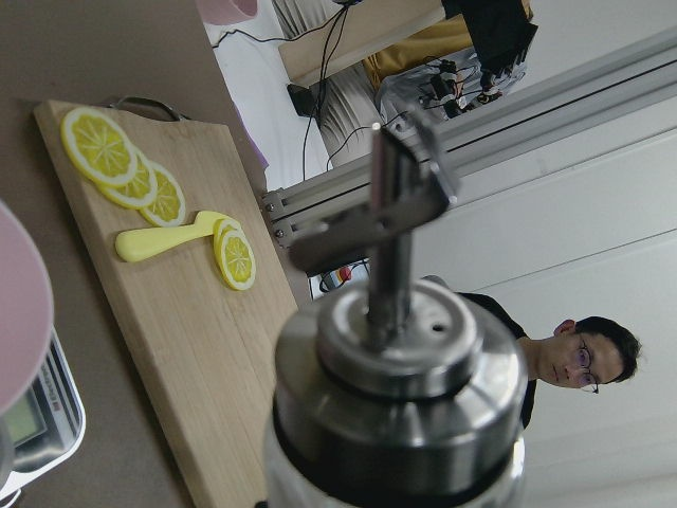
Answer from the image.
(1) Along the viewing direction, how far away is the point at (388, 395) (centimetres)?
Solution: Its depth is about 14.6 cm.
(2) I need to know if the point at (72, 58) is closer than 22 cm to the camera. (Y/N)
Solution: N
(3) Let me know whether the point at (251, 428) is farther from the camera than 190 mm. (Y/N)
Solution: Y
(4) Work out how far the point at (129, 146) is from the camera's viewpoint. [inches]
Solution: About 14.4 in.
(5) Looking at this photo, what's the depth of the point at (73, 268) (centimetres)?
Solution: I'd estimate 31.7 cm.
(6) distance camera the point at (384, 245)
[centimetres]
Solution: It's roughly 14.9 cm from the lens.
